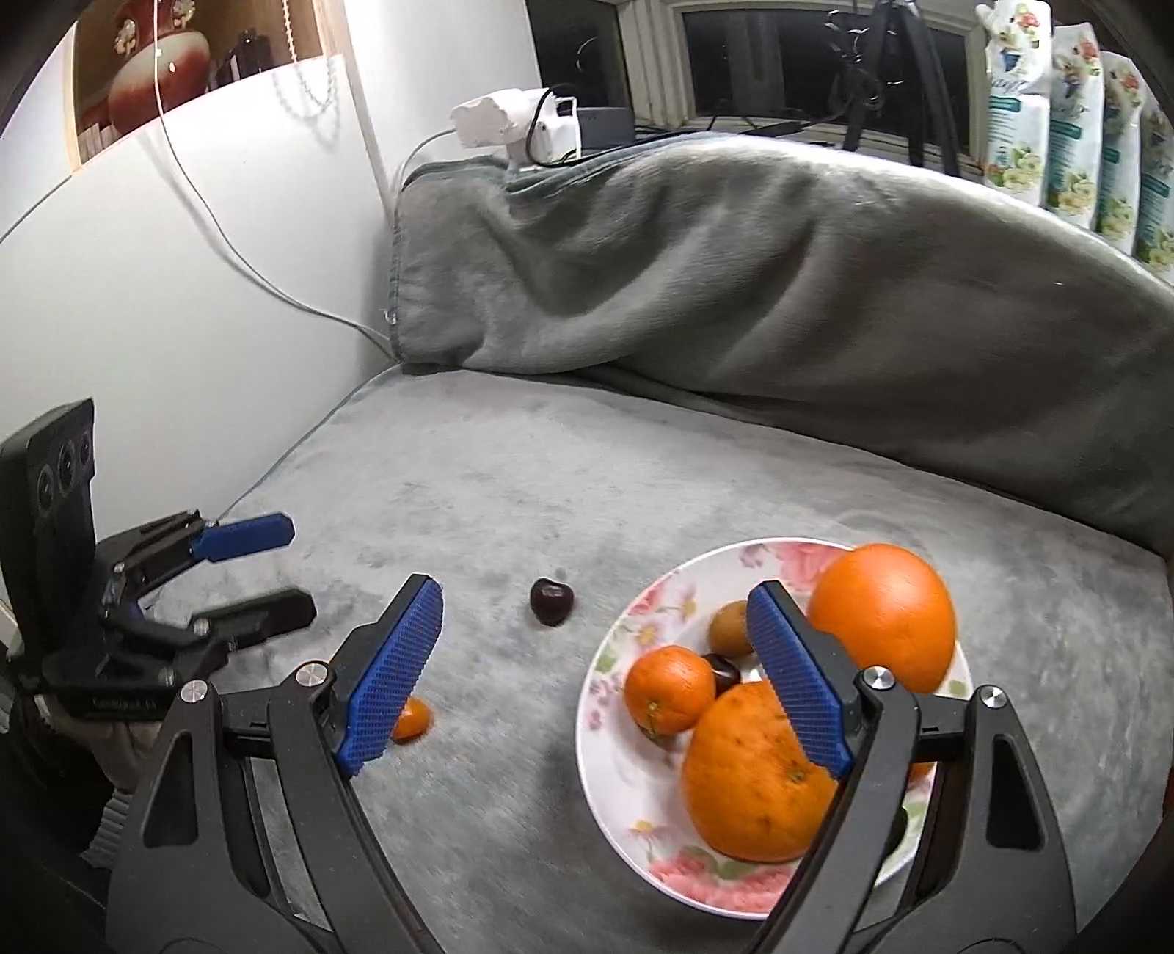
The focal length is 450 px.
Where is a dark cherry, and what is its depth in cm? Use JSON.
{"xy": [551, 601], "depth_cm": 22.8}
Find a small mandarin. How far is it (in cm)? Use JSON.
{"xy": [670, 688], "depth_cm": 15.3}
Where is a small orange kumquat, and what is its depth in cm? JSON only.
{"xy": [412, 720], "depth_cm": 18.4}
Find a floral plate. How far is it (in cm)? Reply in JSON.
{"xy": [608, 704], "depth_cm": 17.2}
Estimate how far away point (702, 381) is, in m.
0.33
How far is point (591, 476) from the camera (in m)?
0.31
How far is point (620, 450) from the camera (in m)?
0.32
